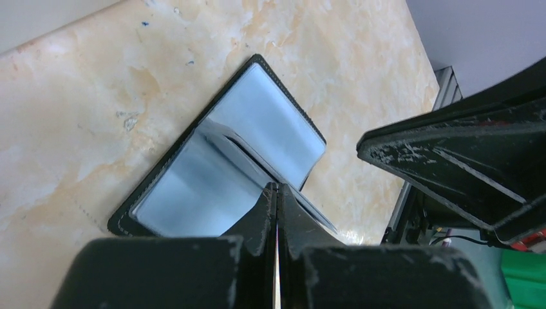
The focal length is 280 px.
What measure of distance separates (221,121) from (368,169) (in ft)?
0.641

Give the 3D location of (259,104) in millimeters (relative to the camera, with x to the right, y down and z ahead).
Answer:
(-14, -38, 214)

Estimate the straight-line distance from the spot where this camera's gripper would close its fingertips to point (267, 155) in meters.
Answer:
0.065

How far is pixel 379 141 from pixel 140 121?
136 millimetres

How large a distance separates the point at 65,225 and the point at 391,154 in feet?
0.551

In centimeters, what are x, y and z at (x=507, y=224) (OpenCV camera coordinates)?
(11.5, 3.5, 13.8)

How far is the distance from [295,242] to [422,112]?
434mm

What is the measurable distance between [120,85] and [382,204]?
0.970ft

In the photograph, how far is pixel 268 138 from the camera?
213 mm

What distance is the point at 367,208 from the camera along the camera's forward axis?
12.21 inches

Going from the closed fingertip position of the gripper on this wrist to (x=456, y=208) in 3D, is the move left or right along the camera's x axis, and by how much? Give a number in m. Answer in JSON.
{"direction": "right", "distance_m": 0.095}

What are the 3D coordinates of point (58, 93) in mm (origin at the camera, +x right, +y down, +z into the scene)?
(-111, -31, 139)

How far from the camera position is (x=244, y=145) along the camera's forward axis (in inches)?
7.76

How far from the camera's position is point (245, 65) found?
0.703ft

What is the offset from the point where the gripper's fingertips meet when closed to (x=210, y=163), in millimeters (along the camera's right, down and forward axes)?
(-43, -14, 28)

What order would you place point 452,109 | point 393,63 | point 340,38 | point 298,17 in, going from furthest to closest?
point 393,63 → point 340,38 → point 298,17 → point 452,109

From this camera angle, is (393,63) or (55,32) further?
(393,63)

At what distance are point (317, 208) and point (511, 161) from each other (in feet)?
0.502

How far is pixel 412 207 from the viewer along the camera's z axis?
0.356 m

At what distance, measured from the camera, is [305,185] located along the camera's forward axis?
0.249m

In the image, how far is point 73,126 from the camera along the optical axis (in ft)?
0.464

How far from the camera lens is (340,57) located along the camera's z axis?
30.6cm

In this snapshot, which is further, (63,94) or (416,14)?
(416,14)

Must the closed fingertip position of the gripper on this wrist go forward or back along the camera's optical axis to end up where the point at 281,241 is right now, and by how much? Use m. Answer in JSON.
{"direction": "back", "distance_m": 0.072}

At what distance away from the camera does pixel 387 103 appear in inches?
14.34

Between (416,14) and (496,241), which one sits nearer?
(496,241)

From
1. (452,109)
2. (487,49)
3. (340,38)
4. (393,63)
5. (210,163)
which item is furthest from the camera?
(487,49)
